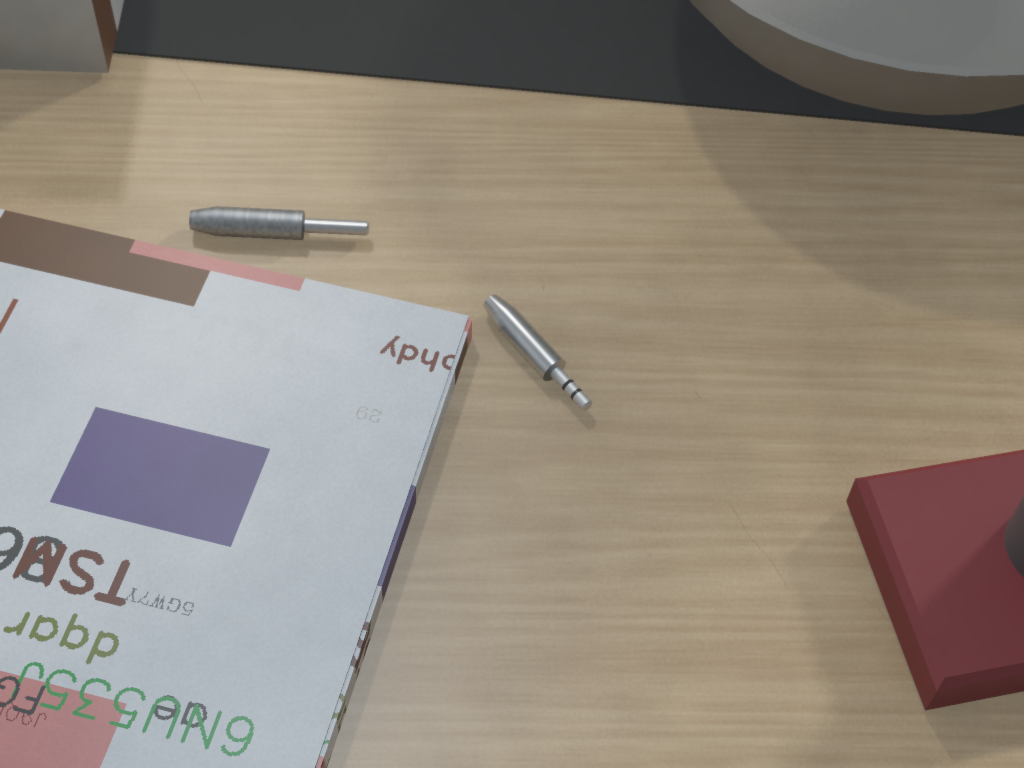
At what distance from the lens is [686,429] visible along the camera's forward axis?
42.0cm

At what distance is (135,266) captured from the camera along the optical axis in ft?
1.415

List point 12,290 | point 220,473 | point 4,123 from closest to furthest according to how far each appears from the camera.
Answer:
point 220,473 → point 12,290 → point 4,123

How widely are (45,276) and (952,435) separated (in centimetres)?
24.0

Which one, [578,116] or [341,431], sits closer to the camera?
[341,431]

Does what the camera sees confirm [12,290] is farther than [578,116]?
No

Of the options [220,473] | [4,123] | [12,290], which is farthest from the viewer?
[4,123]

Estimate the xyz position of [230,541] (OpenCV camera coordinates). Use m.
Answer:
(-0.067, 0.037, 0.386)

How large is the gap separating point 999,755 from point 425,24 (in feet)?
0.882

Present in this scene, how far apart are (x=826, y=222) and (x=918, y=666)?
0.457 ft

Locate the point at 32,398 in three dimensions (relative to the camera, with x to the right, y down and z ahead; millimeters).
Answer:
(-119, 4, 407)

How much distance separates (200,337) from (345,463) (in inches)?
2.12

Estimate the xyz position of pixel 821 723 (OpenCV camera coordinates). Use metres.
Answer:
(0.071, 0.078, 0.376)

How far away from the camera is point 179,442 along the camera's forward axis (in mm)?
401

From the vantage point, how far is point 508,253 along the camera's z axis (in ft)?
1.476

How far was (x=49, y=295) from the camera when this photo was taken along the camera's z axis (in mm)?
425

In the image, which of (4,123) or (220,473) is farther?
(4,123)

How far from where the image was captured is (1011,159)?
0.477 metres

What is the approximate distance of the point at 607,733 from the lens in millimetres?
372

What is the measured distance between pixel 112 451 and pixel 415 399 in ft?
0.247

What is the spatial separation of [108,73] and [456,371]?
0.151 metres

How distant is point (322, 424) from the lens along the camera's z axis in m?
0.406

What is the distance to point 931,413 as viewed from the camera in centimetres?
42.5
